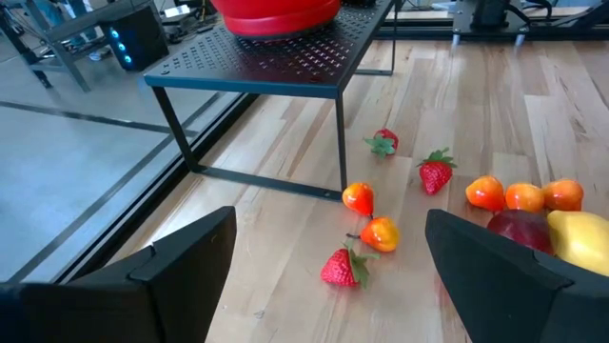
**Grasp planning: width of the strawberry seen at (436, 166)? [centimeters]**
I'd estimate 3.7 cm.

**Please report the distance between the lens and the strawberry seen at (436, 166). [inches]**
12.7 in.

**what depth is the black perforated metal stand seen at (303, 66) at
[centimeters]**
The depth is 29.0 cm.

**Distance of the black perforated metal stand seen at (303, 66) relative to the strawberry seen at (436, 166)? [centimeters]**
Around 17.1 cm, point to point.

